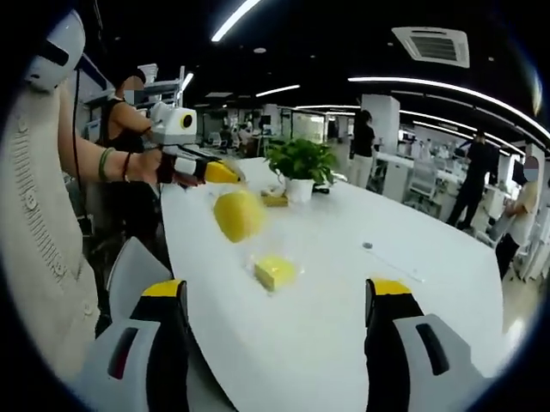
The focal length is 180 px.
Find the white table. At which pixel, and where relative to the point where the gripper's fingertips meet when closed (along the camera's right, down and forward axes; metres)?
(344,343), offset (0.130, 0.241, 0.146)

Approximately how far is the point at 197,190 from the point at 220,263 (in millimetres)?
706

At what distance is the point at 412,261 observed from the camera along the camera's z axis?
0.49m

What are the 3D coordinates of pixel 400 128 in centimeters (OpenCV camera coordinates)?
(426.2, -255.8, 475.9)

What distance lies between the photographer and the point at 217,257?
1.759ft

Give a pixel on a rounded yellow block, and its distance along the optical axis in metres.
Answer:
(239, 215), 0.256 metres

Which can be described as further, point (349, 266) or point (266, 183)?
point (266, 183)

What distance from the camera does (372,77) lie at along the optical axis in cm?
295.3

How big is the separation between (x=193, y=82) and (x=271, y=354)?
5.83 meters

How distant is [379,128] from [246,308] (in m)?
5.89

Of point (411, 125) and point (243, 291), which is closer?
point (243, 291)

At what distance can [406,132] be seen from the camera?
462.5cm

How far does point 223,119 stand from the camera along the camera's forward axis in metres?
5.74

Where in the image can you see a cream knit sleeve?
[43, 240]

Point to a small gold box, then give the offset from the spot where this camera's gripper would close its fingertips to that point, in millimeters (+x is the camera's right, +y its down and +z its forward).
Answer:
(275, 199), offset (-17, -71, 738)

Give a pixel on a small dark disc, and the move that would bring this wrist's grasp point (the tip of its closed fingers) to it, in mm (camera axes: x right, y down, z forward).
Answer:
(367, 245), offset (321, 103, 465)

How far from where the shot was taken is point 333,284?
1.445ft

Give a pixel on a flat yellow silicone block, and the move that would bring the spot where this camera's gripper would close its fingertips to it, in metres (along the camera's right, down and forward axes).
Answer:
[275, 272], offset (-0.014, 0.121, 0.307)

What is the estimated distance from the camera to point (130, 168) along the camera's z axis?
252mm

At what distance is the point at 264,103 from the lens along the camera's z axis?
5.77m

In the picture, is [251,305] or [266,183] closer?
[251,305]

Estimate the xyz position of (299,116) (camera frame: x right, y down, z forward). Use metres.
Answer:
(0.783, -2.960, 5.668)

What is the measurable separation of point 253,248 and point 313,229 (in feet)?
0.84
